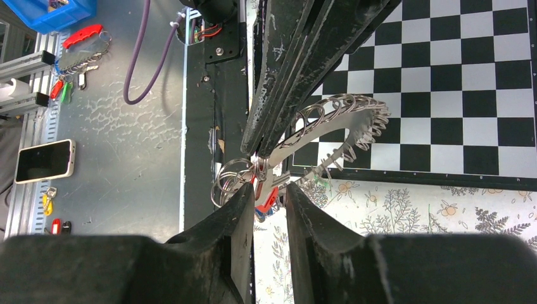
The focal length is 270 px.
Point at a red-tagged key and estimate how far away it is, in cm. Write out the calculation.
Location: (58, 85)
Opposite edges: (51, 97), (62, 80)
Apparent span = sqrt((62 - 51)^2 + (97 - 80)^2) = 20 px
Physical span ≈ 4.8 cm
Distance = focal length * physical span / apparent span = 270 * 4.8 / 20 = 64.8 cm
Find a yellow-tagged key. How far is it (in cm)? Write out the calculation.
Location: (47, 201)
Opposite edges: (46, 195), (48, 215)
Apparent span = sqrt((48 - 46)^2 + (215 - 195)^2) = 20 px
Physical span ≈ 4.3 cm
Distance = focal length * physical span / apparent span = 270 * 4.3 / 20 = 58.0 cm
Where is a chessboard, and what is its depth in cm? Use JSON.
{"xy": [442, 63], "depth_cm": 35.7}
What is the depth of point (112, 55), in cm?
59.2
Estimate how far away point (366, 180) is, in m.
0.364
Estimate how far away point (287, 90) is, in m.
0.117
